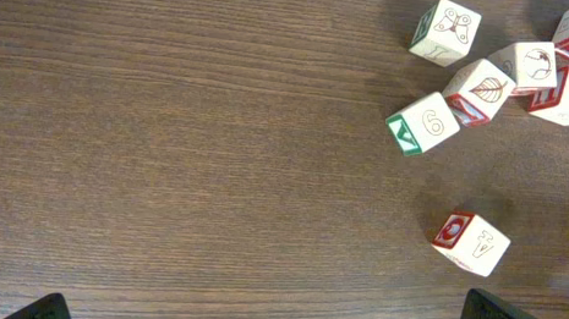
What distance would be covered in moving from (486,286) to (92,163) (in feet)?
0.962

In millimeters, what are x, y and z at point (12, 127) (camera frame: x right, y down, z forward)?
(-183, -21, 259)

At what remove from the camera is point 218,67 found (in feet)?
0.915

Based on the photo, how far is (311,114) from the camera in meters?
0.284

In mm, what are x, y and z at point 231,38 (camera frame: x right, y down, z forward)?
(-37, -85, 282)

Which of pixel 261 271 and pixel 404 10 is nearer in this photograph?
pixel 261 271

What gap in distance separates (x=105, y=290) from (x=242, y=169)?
12.3 centimetres

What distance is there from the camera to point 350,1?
0.964 ft

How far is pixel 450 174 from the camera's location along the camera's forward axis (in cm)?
29.3

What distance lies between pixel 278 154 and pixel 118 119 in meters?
0.113

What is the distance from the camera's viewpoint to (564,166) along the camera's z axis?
0.305m

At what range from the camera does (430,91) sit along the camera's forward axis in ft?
0.972

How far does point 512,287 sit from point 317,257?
0.147m

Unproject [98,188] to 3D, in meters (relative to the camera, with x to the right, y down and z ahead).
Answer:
(-0.126, 0.020, 0.263)

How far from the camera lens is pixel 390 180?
0.944ft

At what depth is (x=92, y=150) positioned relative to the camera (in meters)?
0.264

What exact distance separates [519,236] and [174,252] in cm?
25.0

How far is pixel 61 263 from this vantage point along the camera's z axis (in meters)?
0.257

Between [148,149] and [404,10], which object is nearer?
[148,149]

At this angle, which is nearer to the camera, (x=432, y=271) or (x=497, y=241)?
(x=497, y=241)

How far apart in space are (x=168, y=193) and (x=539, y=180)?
27.2 cm
